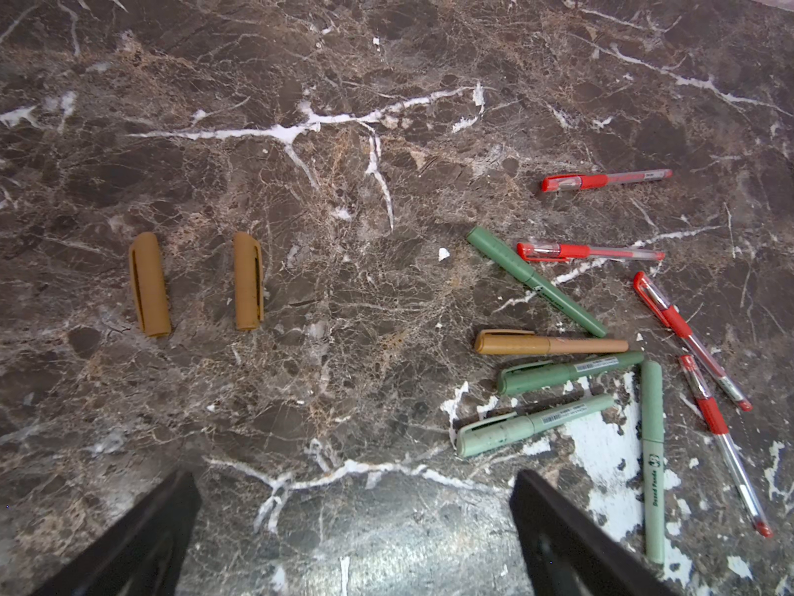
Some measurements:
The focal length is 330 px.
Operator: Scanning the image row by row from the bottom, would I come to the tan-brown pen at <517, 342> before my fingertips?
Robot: no
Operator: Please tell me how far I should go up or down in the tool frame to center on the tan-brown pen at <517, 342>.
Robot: 5.0 centimetres down
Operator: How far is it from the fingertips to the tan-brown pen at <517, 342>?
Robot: approximately 19.7 centimetres
